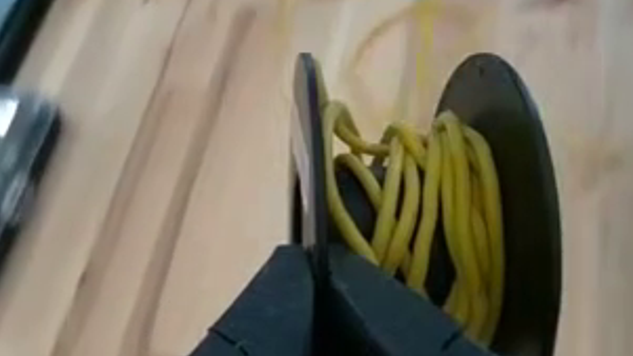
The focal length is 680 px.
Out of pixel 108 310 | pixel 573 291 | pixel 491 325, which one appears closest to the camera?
pixel 491 325

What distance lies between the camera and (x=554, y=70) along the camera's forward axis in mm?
373

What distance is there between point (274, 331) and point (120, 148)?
0.40 meters

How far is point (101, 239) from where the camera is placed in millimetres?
412

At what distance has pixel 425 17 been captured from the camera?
16.64 inches

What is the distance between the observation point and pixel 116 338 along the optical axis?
371 millimetres

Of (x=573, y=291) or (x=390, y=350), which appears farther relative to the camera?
(x=573, y=291)

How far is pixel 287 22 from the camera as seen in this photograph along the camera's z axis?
461mm

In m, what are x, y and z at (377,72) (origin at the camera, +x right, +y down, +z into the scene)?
(0.035, -0.063, 0.412)

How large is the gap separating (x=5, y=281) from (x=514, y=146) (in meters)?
0.38

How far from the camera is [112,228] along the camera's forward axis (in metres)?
0.41

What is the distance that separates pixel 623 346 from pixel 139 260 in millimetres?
250

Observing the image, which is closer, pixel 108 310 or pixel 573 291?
pixel 573 291

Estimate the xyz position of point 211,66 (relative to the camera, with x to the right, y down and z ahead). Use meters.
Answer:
(-0.073, -0.077, 0.462)

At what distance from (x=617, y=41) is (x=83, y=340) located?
1.086ft

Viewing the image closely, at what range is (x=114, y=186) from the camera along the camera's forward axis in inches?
17.01

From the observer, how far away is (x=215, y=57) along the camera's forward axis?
1.529ft

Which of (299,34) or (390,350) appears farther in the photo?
(299,34)

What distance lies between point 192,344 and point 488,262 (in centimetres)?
25.4

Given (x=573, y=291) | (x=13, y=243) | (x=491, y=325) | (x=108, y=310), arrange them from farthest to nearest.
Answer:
1. (x=13, y=243)
2. (x=108, y=310)
3. (x=573, y=291)
4. (x=491, y=325)

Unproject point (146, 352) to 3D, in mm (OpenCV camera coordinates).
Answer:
(-92, 94, 360)

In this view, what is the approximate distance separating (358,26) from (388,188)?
12.81 inches

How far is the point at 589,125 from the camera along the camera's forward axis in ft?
1.15
